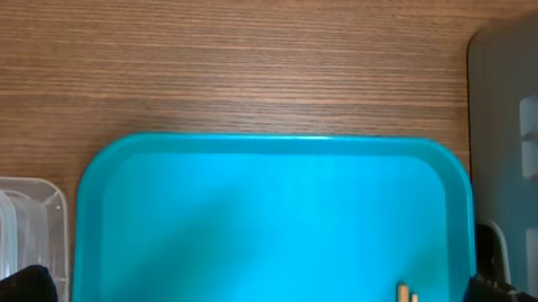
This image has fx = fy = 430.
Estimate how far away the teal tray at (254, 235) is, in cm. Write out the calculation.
Real size ≈ 29.9 cm
Edges: (75, 254), (474, 254)
Size in pixels = 474 − 75 = 399 px
Depth = focal length × real size / size in pixels = 430 × 29.9 / 399 = 32.2 cm
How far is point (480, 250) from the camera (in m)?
0.346
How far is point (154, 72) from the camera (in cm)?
32.8
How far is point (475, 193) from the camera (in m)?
0.357
